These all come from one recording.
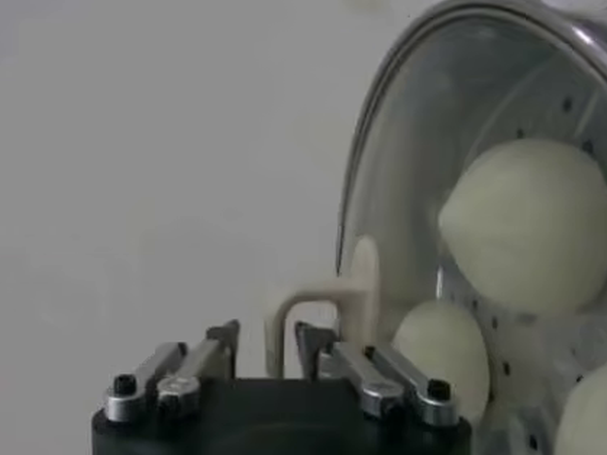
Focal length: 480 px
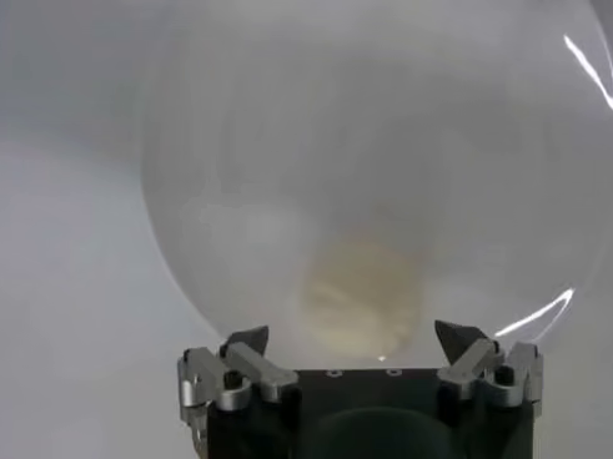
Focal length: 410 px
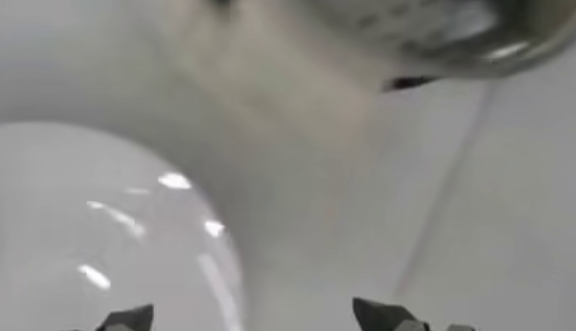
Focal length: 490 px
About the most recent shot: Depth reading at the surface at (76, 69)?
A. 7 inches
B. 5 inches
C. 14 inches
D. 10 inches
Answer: C
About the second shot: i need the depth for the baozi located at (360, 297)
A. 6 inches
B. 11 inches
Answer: B
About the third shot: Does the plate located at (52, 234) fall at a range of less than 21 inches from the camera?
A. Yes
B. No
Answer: A
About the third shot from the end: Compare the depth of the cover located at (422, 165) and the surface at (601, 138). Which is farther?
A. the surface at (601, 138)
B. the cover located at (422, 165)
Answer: B
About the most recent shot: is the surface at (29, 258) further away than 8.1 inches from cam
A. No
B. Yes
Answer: B
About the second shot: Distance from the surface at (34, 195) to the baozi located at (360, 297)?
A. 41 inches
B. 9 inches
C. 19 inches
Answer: B
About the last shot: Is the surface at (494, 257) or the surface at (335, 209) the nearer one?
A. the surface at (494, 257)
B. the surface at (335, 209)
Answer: B
